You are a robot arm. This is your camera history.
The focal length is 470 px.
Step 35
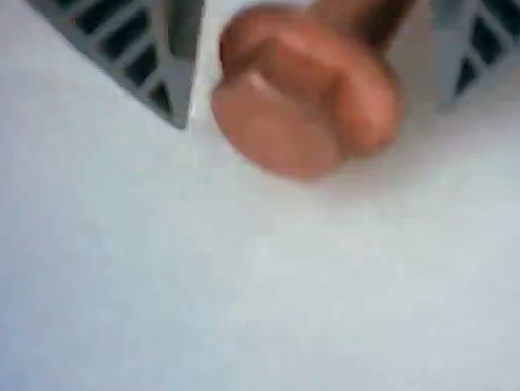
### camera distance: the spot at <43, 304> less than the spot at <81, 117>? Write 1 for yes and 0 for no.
0

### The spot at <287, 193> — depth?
152 mm

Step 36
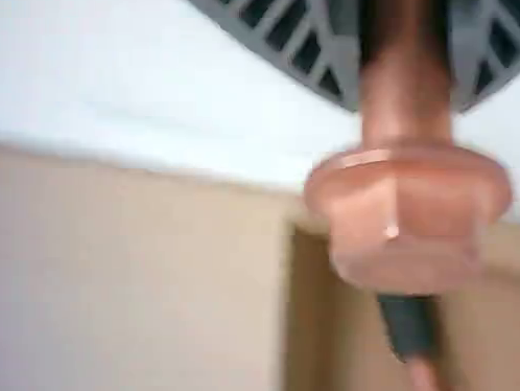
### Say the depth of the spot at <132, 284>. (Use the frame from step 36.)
330 mm

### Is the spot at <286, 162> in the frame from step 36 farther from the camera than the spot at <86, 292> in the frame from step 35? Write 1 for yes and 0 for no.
1

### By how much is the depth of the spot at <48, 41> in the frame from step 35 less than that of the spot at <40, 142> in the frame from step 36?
231 mm

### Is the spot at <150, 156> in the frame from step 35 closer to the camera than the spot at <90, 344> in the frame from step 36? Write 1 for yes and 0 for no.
1

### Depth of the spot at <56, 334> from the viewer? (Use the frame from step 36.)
311 mm

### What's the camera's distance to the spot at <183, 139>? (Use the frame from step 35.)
136 mm

